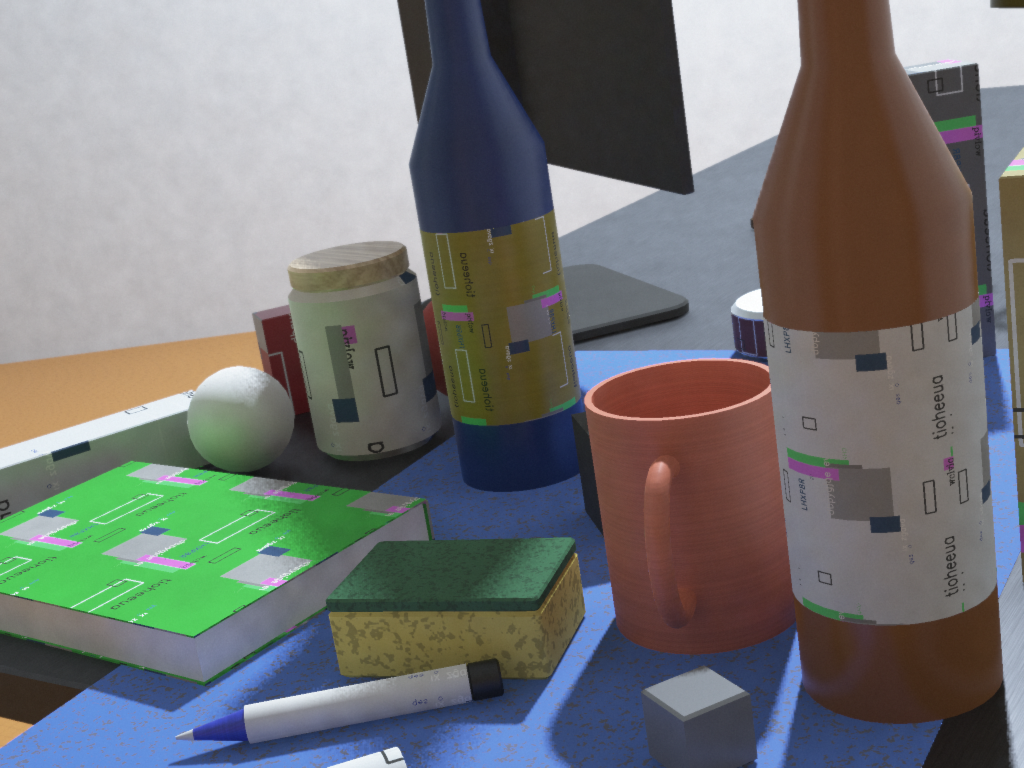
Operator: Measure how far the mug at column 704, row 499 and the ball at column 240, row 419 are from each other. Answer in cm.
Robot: Looks like 39.4 centimeters.
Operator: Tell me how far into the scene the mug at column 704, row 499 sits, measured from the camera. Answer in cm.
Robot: I'd say 59.8 centimeters.
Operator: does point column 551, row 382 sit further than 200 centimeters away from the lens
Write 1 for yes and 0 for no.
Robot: 0
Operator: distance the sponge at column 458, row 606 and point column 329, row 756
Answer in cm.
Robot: Around 8.0 centimeters, point to point.
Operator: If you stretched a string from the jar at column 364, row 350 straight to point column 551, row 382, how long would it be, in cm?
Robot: They're about 13.8 centimeters apart.
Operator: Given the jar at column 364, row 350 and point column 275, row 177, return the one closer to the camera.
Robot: The jar at column 364, row 350 is closer to the camera.
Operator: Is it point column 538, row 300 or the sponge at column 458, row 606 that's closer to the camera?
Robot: The sponge at column 458, row 606 is nearer the lens.
